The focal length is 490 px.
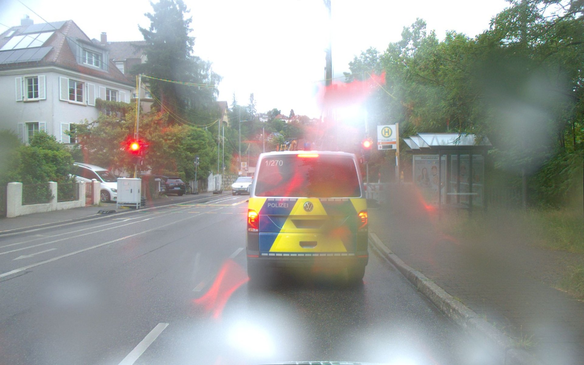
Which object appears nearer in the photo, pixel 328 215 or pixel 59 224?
pixel 328 215

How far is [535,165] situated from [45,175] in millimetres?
18630

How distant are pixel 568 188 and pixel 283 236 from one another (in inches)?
642

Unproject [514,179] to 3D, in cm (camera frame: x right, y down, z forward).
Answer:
(993, -1, 2240)

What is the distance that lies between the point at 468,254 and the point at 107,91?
35393mm

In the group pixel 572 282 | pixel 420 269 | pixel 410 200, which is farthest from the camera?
pixel 410 200

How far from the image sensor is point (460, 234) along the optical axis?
12401 millimetres

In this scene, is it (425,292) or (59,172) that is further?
(59,172)

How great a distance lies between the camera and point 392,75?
35.3 meters

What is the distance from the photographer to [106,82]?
3841cm

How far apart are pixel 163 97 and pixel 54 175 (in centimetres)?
2686

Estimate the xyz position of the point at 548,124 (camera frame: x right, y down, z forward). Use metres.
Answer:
(9.85, -2.07, 19.20)

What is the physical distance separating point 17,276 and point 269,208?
404 cm

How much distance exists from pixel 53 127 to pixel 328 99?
32.5 meters

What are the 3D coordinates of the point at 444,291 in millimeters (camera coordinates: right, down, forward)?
(1887, 1357, 6255)

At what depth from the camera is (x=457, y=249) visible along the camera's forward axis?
1012 centimetres

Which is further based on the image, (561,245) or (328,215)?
(561,245)

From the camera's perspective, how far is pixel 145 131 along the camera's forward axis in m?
28.3

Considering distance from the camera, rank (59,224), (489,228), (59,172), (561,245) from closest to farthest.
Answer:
(561,245)
(489,228)
(59,224)
(59,172)

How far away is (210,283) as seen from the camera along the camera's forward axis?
24.0 ft

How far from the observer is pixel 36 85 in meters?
34.5

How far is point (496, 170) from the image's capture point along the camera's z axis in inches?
881

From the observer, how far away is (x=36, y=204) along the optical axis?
1858 centimetres
